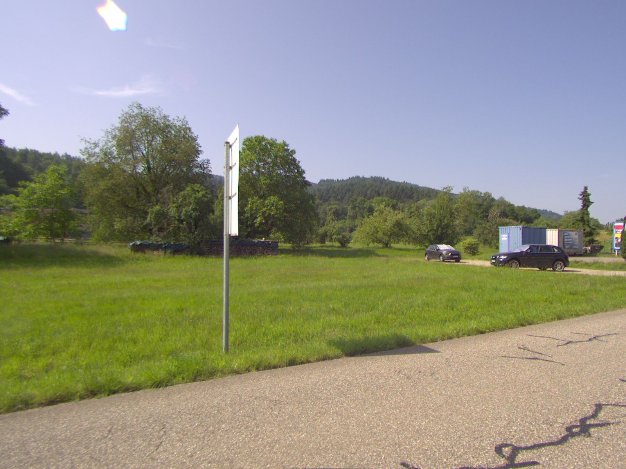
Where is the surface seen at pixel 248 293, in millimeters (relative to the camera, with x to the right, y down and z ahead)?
(-1925, 1711, 11684)

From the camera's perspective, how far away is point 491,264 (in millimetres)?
22402

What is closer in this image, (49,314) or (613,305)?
(49,314)

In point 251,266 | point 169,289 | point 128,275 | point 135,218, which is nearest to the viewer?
point 169,289

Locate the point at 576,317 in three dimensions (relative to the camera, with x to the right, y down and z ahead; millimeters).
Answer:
(5532, 1671, 7819)

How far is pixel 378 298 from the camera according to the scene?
11.1 metres

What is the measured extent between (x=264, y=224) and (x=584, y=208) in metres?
40.2

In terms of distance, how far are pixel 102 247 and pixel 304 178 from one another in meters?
21.9

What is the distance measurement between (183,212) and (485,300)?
28.1 m

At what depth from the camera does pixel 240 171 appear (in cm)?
4068

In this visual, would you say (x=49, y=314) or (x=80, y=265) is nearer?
(x=49, y=314)

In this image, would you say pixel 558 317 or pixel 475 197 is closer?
pixel 558 317

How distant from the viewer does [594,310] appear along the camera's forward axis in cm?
845

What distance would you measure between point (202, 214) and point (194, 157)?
1023 centimetres

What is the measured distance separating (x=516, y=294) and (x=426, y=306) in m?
3.96

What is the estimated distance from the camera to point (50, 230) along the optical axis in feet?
122

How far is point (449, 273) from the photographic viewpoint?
1771 centimetres

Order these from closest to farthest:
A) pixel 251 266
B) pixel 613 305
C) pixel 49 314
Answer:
pixel 49 314 → pixel 613 305 → pixel 251 266

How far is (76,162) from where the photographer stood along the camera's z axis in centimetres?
4140

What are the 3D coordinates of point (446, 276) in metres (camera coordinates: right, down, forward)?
(5.74, 1.75, 16.33)

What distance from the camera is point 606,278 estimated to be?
49.5 ft

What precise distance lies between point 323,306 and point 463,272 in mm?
10702

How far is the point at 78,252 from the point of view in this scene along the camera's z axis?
98.6ft
